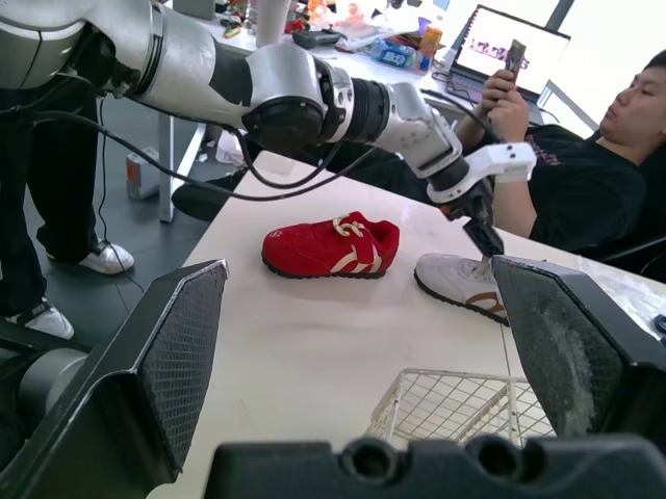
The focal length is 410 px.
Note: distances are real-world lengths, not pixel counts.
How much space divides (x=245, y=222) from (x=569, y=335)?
0.492m

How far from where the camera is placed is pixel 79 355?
423mm

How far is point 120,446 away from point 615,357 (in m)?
0.078

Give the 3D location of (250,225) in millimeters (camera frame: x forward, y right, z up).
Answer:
(535, -109, 30)

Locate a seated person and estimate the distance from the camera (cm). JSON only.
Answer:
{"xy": [584, 156], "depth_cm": 91.1}

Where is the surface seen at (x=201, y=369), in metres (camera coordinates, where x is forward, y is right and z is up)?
(0.085, -0.028, -0.026)

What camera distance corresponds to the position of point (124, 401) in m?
0.062

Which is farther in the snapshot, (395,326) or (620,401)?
(395,326)

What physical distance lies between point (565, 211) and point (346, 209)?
0.525 m

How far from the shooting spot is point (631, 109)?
0.871 metres

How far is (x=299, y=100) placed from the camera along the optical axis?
0.323 metres

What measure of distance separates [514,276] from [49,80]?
311mm

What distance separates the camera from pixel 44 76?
252mm

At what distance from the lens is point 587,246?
85.7cm

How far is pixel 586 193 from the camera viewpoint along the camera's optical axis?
846 mm

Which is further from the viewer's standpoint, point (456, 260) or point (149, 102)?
point (456, 260)

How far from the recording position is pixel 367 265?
0.485 m

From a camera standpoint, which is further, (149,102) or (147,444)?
(149,102)
